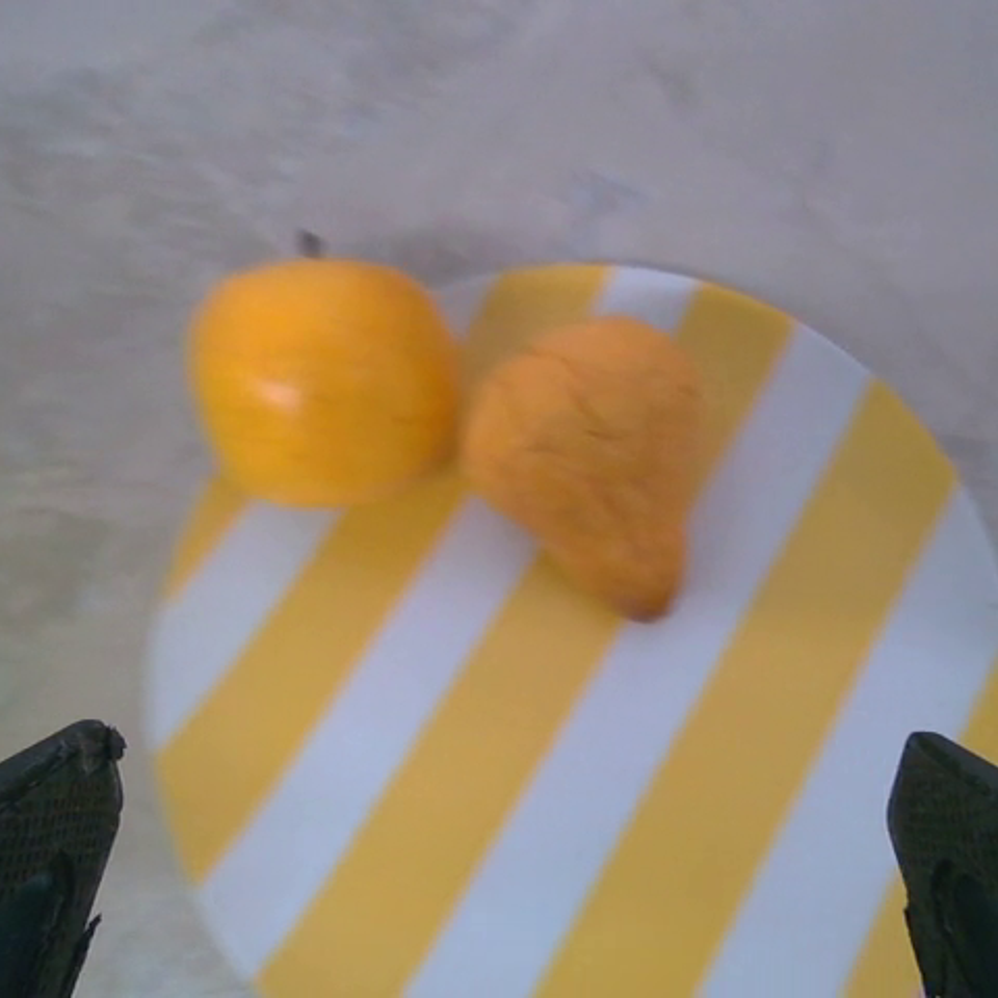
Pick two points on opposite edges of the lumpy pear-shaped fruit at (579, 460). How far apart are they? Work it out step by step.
Real size ≈ 7.1 cm
Opposite edges: (560, 573), (605, 317)
Size in pixels = √((605 - 560)² + (573 - 317)²) = 260 px
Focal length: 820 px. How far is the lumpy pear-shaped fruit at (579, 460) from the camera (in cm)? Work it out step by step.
Depth = focal length · real size / size in pixels = 820 · 7.1 / 260 = 22.4 cm
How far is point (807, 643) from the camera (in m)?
0.236
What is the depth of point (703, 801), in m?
0.225
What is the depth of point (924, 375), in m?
0.266
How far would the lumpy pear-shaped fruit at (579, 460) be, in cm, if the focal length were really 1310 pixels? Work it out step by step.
Depth = focal length · real size / size in pixels = 1310 · 7.1 / 260 = 35.8 cm
